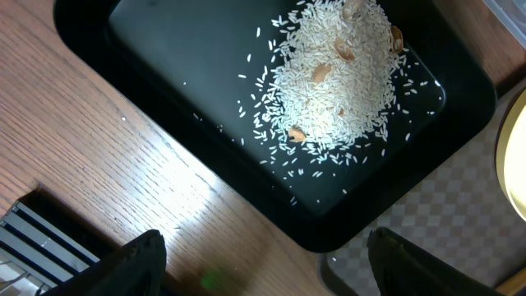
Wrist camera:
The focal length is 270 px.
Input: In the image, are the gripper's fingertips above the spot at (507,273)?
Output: Yes.
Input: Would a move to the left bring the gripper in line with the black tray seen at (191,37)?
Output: yes
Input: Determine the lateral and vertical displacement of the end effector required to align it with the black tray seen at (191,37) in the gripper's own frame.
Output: Left: 58 millimeters, up: 59 millimeters.
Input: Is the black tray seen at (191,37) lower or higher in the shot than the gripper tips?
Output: Higher.
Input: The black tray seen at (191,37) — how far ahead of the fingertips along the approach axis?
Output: About 155 millimeters.
